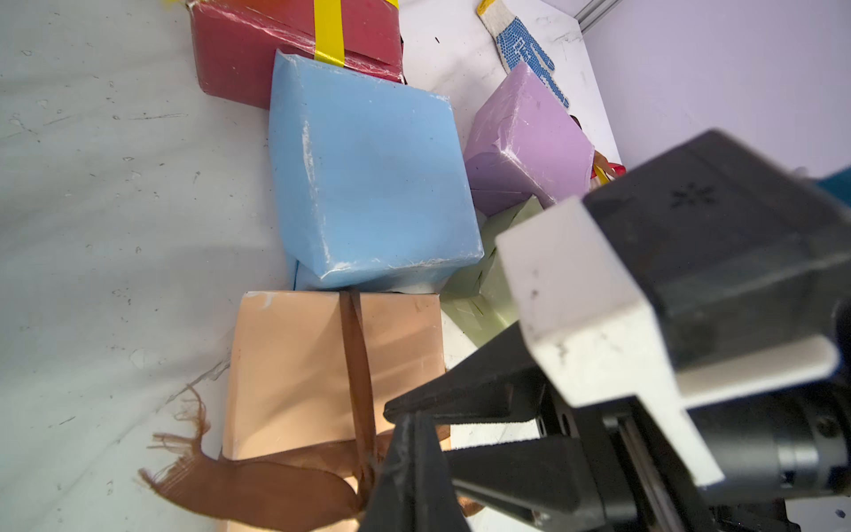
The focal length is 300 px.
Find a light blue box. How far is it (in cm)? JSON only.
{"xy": [368, 184], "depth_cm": 19.0}
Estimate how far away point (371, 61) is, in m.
0.21
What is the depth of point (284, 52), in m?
0.19
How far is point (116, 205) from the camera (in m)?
0.18
